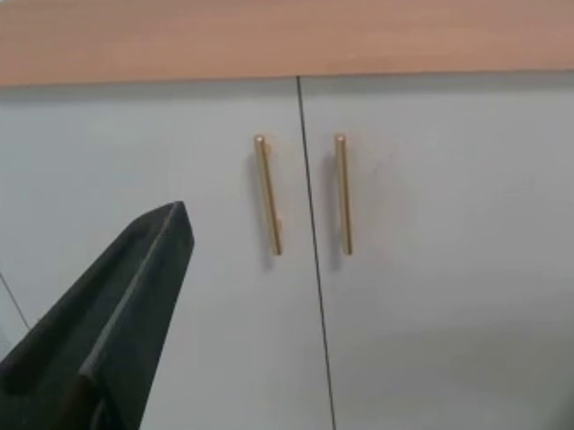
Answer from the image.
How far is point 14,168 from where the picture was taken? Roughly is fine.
0.66 metres

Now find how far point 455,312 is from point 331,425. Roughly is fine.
0.30 metres

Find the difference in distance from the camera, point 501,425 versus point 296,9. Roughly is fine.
0.14 metres

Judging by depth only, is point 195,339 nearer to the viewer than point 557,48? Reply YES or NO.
NO

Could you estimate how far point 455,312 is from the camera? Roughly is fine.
0.72 metres

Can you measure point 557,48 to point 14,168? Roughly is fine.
0.57 metres

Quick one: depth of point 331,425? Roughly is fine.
0.88 metres

